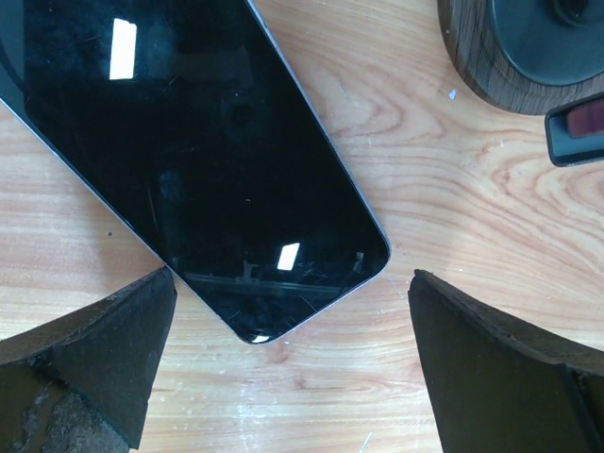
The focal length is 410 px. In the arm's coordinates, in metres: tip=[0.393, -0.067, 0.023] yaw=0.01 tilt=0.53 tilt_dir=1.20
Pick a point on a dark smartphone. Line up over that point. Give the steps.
Dark smartphone: pixel (150, 85)
Going straight down, the gripper lands at: (288, 272)
Gap right in the picture ≈ -0.041 m
Gap up in the picture ≈ 0.066 m
Picture right, in the arm's axes = (cos(yaw), sin(yaw)) = (cos(0.01), sin(0.01)) = (1.000, 0.010)
Picture up, in the arm's axes = (-sin(yaw), cos(yaw)) = (-0.010, 1.000)
Move = gap right × picture right + gap up × picture up = -0.041 × (1.000, 0.010) + 0.066 × (-0.010, 1.000) = (-0.042, 0.066) m
Goal = tip + move = (0.393, -0.067) + (-0.042, 0.066) = (0.351, -0.001) m
Distance to move = √((-0.042)² + 0.066²) = 0.078 m
Lined up before moving (within 0.02 m)? 0.078 ≥ 0.02, so no
